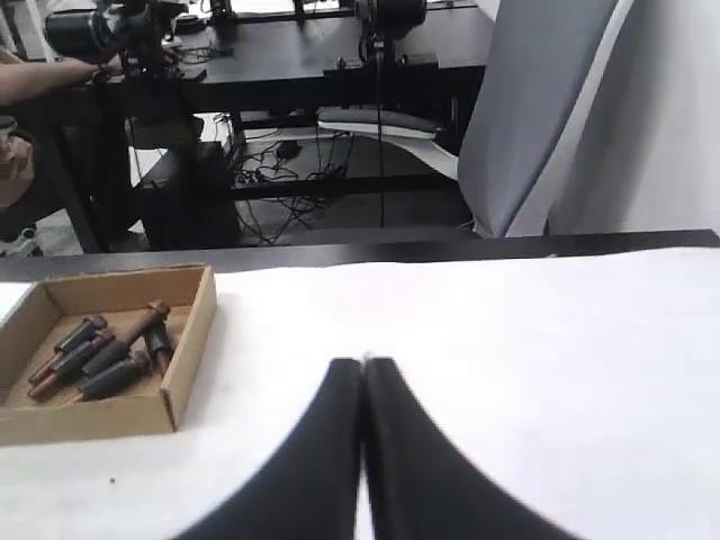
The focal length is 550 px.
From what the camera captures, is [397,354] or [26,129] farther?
[26,129]

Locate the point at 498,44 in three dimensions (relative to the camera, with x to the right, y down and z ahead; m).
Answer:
(0.224, -0.326, 0.898)

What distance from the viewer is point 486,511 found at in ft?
0.21

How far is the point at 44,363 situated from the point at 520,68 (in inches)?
27.28

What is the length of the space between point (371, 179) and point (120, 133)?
0.92 meters

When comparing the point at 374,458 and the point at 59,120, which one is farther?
the point at 59,120

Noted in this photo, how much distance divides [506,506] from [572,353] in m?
0.42

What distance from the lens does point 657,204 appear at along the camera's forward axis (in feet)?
1.89

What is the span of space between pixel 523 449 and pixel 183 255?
1.311ft

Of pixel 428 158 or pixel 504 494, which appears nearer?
pixel 504 494

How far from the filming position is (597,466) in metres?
0.36

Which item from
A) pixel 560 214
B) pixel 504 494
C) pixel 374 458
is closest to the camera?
pixel 504 494

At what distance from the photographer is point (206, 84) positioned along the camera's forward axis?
118.3cm

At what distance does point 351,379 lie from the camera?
0.10m

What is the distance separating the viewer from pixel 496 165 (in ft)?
2.75

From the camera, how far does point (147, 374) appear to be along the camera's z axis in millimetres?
437

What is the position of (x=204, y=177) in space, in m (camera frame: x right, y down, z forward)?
(-0.490, -0.215, 1.735)

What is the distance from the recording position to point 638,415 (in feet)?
1.29

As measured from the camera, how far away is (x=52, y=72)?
1162 mm

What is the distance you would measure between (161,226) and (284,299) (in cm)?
118.9

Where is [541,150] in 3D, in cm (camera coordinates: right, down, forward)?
(23.0, -12.1, 70.1)

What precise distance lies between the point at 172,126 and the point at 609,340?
3.542 feet

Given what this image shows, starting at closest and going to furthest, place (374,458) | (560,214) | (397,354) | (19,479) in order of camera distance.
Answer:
(374,458) < (19,479) < (397,354) < (560,214)
